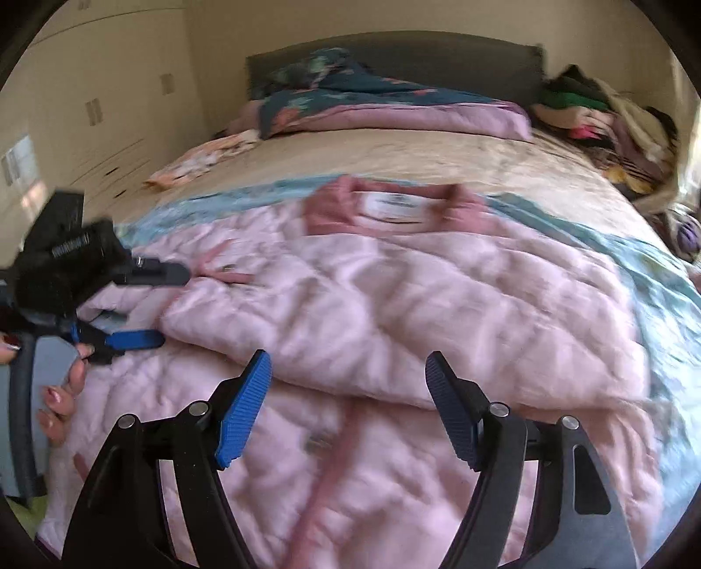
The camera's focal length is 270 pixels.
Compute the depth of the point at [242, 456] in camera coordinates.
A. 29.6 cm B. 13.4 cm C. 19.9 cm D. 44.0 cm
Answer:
B.
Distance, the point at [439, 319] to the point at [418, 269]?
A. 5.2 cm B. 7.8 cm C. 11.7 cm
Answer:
A.
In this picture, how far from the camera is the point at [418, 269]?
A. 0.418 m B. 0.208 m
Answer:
B.
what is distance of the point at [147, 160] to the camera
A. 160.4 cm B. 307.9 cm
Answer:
A.
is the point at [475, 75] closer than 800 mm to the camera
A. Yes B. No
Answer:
B.
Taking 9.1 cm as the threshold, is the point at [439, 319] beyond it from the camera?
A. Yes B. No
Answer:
A.
